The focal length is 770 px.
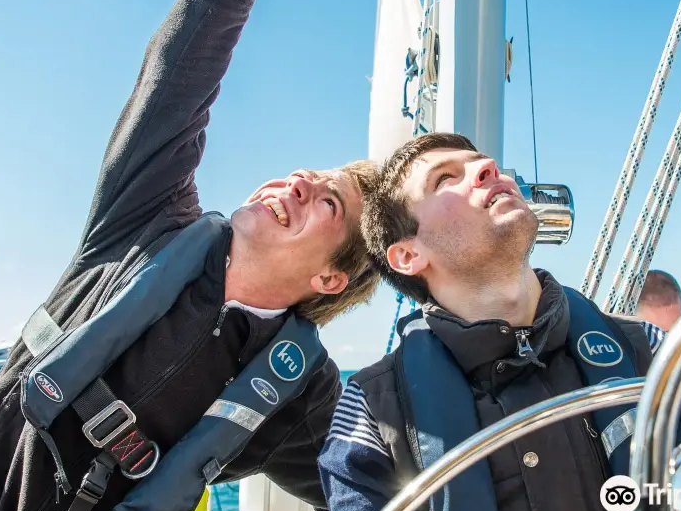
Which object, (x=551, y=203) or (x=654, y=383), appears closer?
(x=654, y=383)

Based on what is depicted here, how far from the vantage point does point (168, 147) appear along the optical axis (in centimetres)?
216

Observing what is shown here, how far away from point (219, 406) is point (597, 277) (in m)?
1.26

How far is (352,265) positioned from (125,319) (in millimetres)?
709

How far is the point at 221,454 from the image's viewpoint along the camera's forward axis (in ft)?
6.19

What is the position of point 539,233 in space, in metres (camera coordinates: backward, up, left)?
(-2.08, 0.06, -0.54)

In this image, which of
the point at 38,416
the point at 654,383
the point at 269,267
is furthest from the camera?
the point at 269,267

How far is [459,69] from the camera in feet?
7.22

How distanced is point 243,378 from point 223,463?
0.21 metres

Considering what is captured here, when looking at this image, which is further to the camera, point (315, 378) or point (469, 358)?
point (315, 378)

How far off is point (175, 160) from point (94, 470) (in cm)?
86

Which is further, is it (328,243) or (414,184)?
(328,243)

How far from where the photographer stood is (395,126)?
309 centimetres

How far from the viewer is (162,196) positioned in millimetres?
2204

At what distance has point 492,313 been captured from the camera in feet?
5.39

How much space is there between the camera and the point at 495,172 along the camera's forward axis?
1735 mm

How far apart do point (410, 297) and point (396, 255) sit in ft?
0.47

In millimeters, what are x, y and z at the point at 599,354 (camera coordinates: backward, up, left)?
(-1451, -189, -494)

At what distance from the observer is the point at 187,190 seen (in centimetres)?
232

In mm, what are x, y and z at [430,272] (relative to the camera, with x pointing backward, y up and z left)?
(-1801, -40, -211)

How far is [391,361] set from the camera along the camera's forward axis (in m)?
1.60

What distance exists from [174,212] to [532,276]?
106cm

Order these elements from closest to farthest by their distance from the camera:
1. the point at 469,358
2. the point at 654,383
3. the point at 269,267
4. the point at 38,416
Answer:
the point at 654,383, the point at 469,358, the point at 38,416, the point at 269,267
